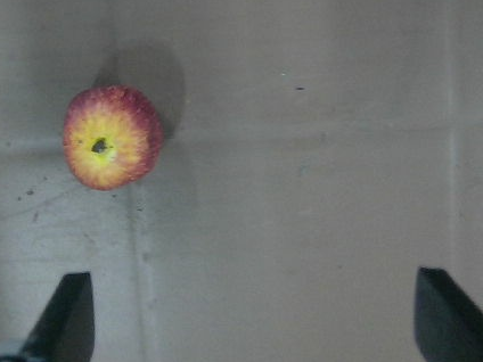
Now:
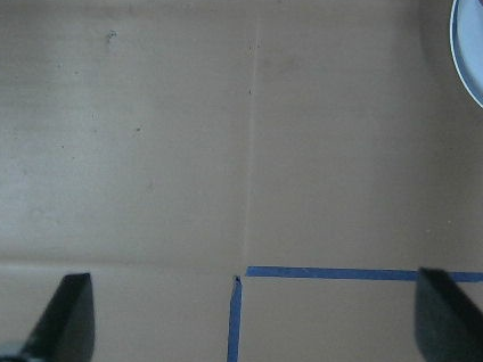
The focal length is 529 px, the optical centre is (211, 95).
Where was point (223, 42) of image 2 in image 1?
[427, 162]
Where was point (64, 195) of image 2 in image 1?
[259, 345]
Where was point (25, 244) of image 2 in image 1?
out of view
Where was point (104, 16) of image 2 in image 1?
[294, 147]
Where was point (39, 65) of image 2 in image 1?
[225, 207]
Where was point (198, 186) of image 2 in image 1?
[409, 321]
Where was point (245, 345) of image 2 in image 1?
out of view
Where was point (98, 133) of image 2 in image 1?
[294, 274]
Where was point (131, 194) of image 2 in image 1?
[334, 337]
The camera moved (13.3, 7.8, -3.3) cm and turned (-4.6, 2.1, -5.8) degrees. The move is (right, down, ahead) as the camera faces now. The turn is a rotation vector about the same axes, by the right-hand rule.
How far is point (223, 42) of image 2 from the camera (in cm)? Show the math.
Match in image 1: (427, 162)
Lens distortion: small
Corrected for the turn = (427, 162) rotated by (4.6, -2.1, 5.8) degrees = (397, 139)
Disparity in x = 397 - 223 = 174 px
Pixels from centre = 397 - 211 = 186 px
Depth = (focal length * move right - pixels from centre * move ahead) / disparity = (529 * 13.3 - 186 * (-3.3)) / 174 = (7035.7 - (-613.8)) / 174 = 7649.5 / 174 = 44.0 cm
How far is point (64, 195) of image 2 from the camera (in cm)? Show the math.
Match in image 1: (259, 345)
Lens distortion: small
Corrected for the turn = (259, 345) rotated by (4.6, -2.1, 5.8) degrees = (216, 297)
Disparity in x = 216 - 64 = 152 px
Pixels from centre = 216 - 211 = 5 px
Depth = (focal length * move right - pixels from centre * move ahead) / disparity = (529 * 13.3 - 5 * (-3.3)) / 152 = (7035.7 - (-16.5)) / 152 = 7052.2 / 152 = 46.4 cm
